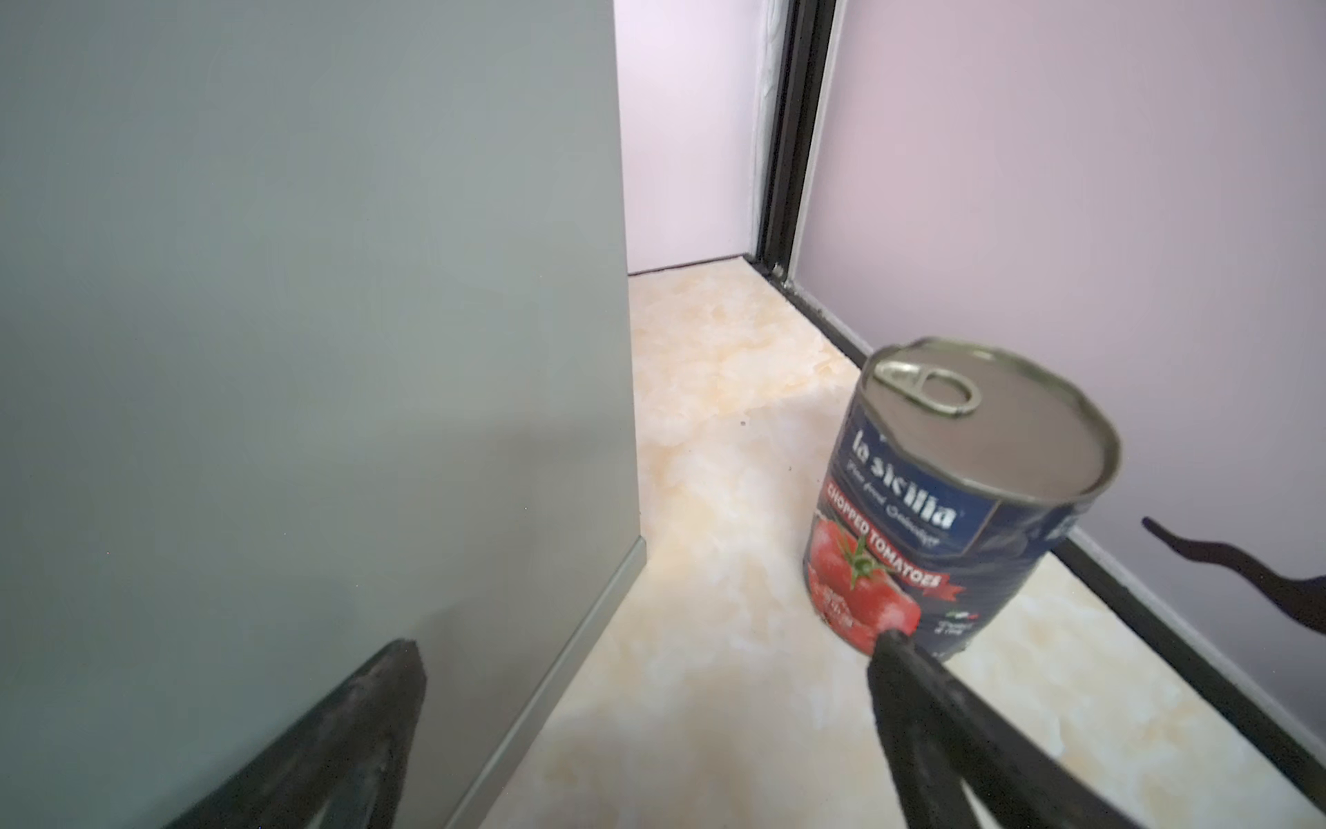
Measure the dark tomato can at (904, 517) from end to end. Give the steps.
True span ≈ 12.6 cm
Endpoints: (819, 616), (1039, 365)
Apparent span = √((1039 - 819)² + (616 - 365)²) = 334 px
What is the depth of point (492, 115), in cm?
8.5
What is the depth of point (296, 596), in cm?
8.1
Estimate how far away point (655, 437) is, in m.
0.30
